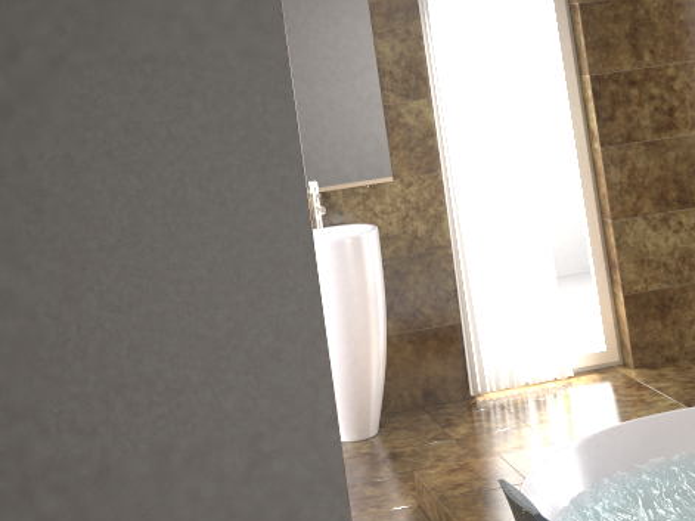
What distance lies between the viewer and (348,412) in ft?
19.4

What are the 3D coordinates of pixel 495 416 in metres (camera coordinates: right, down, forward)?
(0.65, 0.67, 6.06)

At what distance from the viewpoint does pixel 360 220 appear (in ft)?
20.2

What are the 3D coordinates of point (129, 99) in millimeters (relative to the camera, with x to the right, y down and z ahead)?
(-367, -265, 2132)

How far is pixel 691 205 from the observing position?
6489 mm

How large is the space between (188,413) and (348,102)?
398cm

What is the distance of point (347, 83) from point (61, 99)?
4019 mm

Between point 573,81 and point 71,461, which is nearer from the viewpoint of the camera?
point 71,461

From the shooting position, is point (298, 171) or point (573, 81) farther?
point (573, 81)

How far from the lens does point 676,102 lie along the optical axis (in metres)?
6.41

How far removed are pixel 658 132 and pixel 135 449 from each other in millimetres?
4695

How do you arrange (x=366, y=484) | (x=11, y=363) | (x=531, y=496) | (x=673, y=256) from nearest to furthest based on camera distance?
(x=11, y=363) < (x=531, y=496) < (x=366, y=484) < (x=673, y=256)

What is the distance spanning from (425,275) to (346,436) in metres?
0.85

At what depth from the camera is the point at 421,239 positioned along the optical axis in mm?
6239

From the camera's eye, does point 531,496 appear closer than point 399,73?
Yes

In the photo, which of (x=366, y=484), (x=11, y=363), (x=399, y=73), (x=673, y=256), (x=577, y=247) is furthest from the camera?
(x=577, y=247)

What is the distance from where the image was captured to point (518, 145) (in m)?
6.23

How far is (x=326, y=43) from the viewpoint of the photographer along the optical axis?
19.7ft

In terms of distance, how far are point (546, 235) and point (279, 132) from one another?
4296 mm

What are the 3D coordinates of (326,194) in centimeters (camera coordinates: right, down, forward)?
(-10, -31, 612)

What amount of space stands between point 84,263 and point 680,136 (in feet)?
15.7

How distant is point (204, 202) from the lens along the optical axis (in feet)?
7.16

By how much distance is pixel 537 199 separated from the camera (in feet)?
20.6
